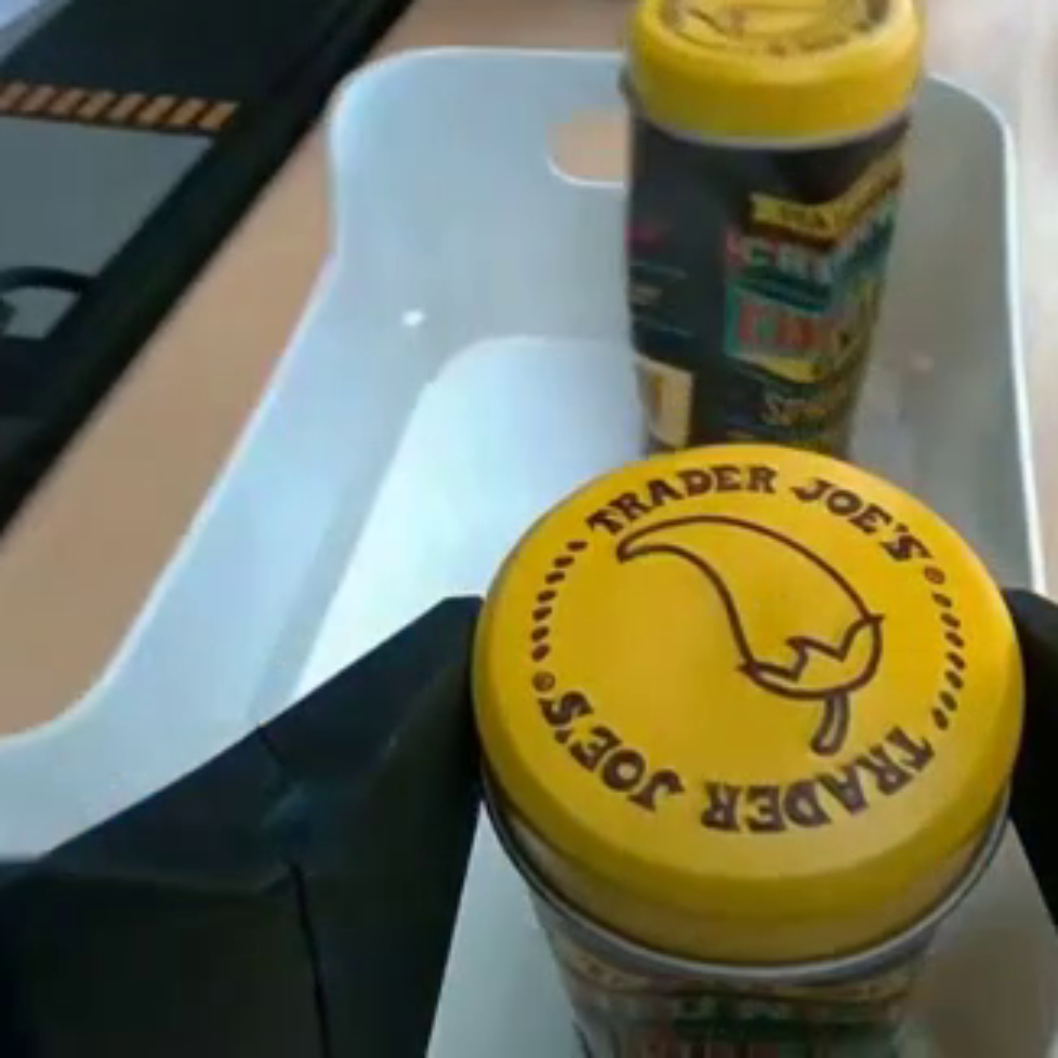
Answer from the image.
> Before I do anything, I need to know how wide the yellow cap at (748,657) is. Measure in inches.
I'd say 2 in.
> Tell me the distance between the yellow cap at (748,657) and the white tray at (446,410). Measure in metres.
Around 0.19 m, point to point.
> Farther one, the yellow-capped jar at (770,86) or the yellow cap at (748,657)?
The yellow-capped jar is farther.
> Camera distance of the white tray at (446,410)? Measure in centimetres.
I'd say 27 cm.
